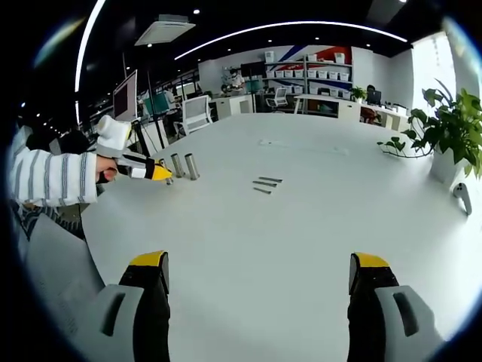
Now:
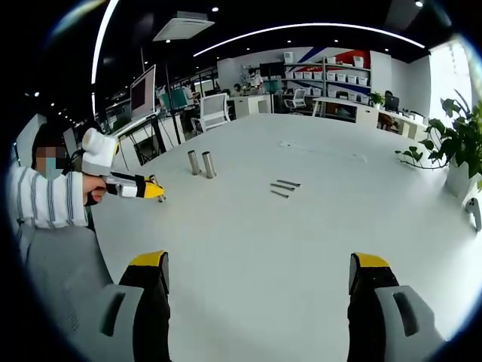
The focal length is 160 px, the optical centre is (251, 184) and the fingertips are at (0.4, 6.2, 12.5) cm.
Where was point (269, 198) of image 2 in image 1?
[253, 196]
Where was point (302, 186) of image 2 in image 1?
[284, 182]
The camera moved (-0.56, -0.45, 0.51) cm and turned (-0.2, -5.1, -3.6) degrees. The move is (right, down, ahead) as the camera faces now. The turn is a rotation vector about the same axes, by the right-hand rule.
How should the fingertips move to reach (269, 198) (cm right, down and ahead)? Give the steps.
Match in image 1: (253, 196)
Lens distortion: small
Without the rotation = (253, 196) rotated by (0.2, 5.1, 3.6) degrees = (267, 196)
Shift in x = 267 - 269 = -2 px, too small to triangulate
Estimated depth ~ 30.1 cm
Right of the camera = (x - centre x) * depth / focal length = (269 - 251) * 30.1 / 160 = 3.4 cm
Down from the camera = (y - centre y) * depth / focal length = (198 - 184) * 30.1 / 160 = 2.6 cm
Offset = (right, down, depth) - fingertips = (3.4, 2.6, 30.1) - (0.4, 6.2, 12.5) = (3.0, -3.6, 17.6) cm
Between the fingers? no
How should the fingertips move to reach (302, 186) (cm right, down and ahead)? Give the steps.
Match in image 1: (284, 182)
Lens distortion: small
Without the rotation = (284, 182) rotated by (0.2, 5.1, 3.6) degrees = (299, 184)
Shift in x = 299 - 302 = -3 px, too small to triangulate
Estimated depth ~ 32.0 cm
Right of the camera ~ 10.5 cm
Down from the camera ~ 0.4 cm
Offset = (right, down, depth) - fingertips = (10.5, 0.4, 32.0) - (0.4, 6.2, 12.5) = (10.1, -5.8, 19.5) cm
Between the fingers? no
